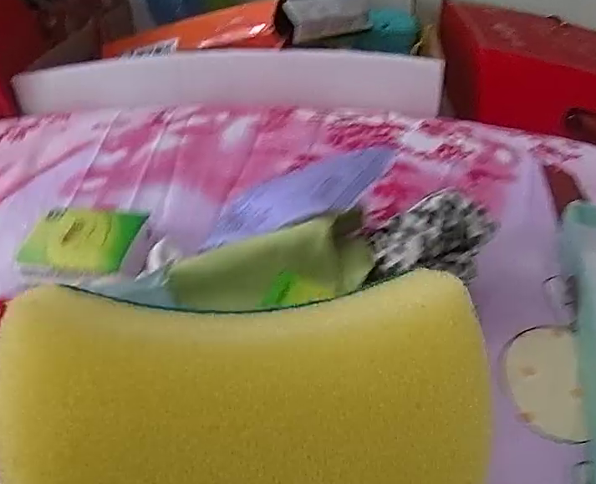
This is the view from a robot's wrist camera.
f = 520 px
- point (212, 172) distance from viewpoint: 13.1 in
- Distance (the yellow sponge seen at (236, 451), point (452, 238)): 5.5 in
- deeper object, the yellow sponge seen at (236, 451) vs point (452, 238): Point (452, 238)
- direct distance point (595, 124)–point (266, 395): 19.5 in
- camera-to-point (370, 406) distance: 3.4 in
- distance point (436, 395) to point (370, 406): 0.5 in
- Distance (point (212, 172), point (17, 430)): 10.4 in
- point (17, 430) camera depth: 3.2 in
